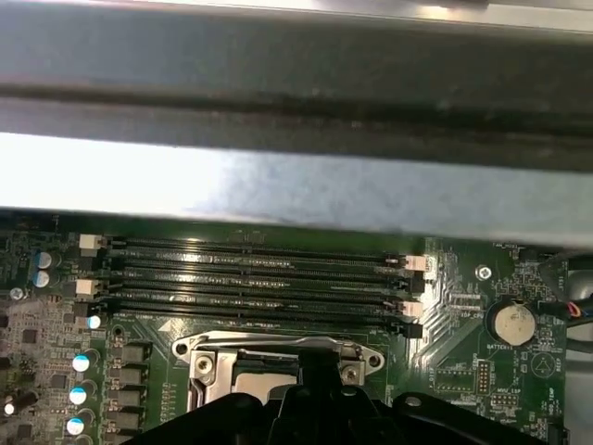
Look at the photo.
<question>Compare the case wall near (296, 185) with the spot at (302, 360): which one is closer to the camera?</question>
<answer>case wall near (296, 185)</answer>
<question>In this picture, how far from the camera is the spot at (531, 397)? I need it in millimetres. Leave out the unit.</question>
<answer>180</answer>
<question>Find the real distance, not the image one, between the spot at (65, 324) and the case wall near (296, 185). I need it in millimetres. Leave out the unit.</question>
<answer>190</answer>
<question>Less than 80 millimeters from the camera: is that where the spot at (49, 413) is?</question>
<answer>No</answer>
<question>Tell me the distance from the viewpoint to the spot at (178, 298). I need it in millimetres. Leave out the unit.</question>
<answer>178</answer>
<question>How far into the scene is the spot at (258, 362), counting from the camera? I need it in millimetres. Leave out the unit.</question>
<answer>176</answer>
